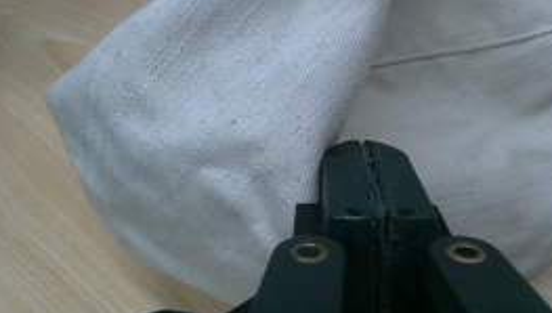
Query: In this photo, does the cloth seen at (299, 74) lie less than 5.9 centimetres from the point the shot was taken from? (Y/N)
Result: N
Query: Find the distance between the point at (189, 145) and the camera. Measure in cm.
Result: 11.4 centimetres
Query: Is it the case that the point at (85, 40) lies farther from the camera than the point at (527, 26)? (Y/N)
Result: Y
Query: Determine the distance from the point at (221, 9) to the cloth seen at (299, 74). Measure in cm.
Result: 2.9 centimetres
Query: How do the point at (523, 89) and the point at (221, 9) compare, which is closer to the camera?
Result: The point at (221, 9)
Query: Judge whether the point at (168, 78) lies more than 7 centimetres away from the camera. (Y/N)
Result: Y
